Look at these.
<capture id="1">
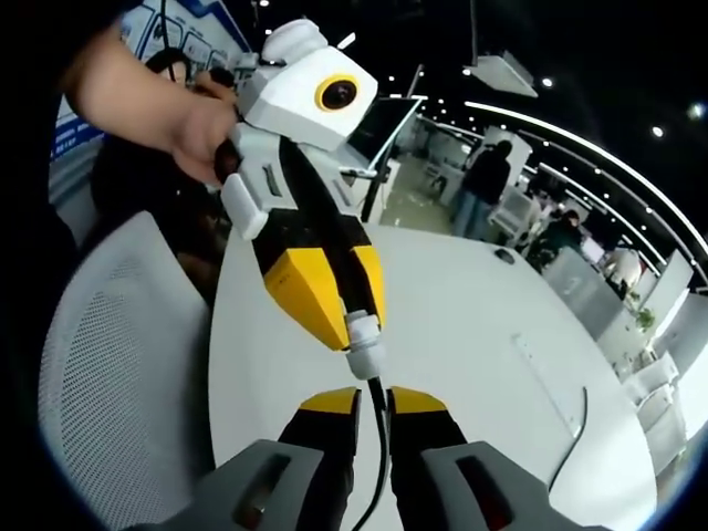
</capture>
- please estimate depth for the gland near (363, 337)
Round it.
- 10 centimetres
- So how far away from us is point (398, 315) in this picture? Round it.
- 40 centimetres
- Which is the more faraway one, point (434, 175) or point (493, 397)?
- point (434, 175)
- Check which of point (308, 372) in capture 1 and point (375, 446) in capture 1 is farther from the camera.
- point (308, 372) in capture 1
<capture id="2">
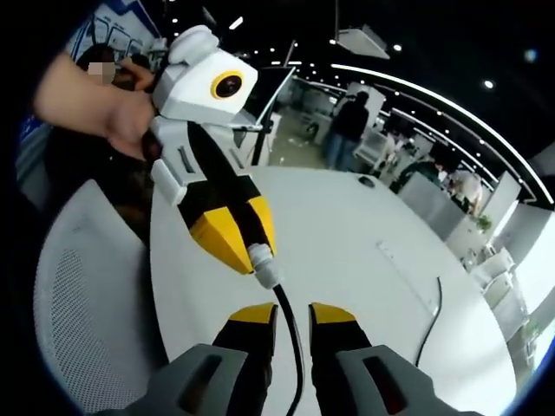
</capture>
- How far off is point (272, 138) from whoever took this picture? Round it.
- 204 centimetres
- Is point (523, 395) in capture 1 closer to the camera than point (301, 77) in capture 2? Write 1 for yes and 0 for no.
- 1
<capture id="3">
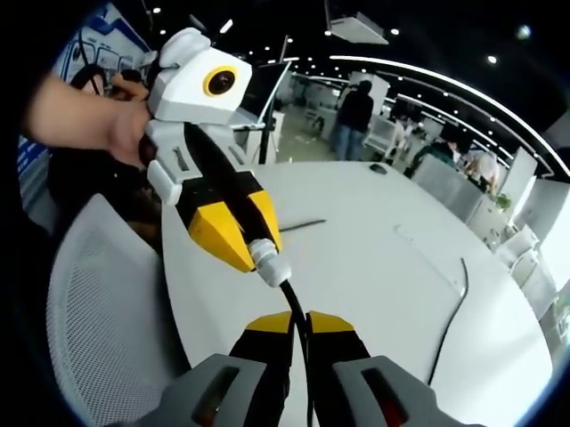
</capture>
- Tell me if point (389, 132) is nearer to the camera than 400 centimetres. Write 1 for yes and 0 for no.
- 1
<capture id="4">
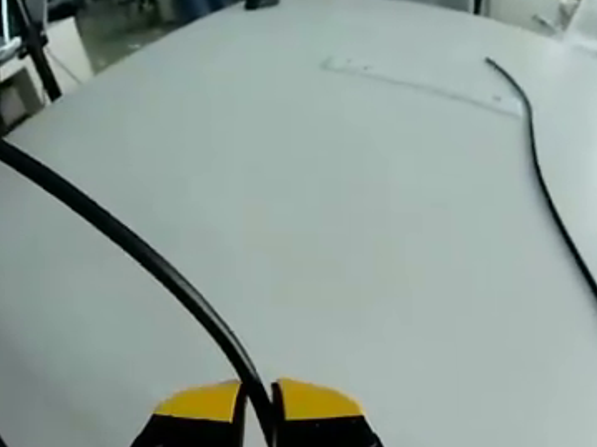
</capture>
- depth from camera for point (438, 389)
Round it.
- 18 centimetres
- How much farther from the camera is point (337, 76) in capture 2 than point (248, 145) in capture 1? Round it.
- 409 centimetres
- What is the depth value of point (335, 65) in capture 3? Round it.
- 397 centimetres
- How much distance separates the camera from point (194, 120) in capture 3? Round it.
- 12 centimetres
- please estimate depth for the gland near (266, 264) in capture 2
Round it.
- 12 centimetres
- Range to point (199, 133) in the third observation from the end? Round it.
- 13 centimetres
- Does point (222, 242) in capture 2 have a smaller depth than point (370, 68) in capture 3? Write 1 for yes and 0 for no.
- 1
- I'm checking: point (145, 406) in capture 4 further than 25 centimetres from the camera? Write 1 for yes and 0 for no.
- 0
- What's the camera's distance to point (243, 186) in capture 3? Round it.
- 13 centimetres
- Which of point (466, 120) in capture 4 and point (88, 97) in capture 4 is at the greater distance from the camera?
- point (88, 97) in capture 4
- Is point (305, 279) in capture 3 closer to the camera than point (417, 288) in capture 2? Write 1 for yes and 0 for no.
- 1
